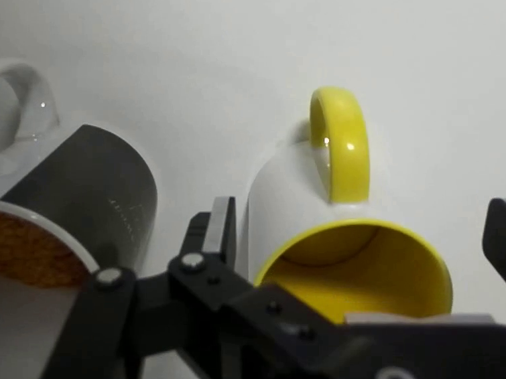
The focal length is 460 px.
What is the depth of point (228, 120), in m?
0.252
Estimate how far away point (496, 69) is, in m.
0.248
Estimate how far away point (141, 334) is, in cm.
10.7
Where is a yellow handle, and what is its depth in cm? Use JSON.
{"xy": [338, 130], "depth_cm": 17.4}
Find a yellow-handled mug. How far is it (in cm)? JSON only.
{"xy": [353, 264], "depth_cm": 26.3}
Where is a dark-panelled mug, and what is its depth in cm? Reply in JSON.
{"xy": [41, 217], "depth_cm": 15.9}
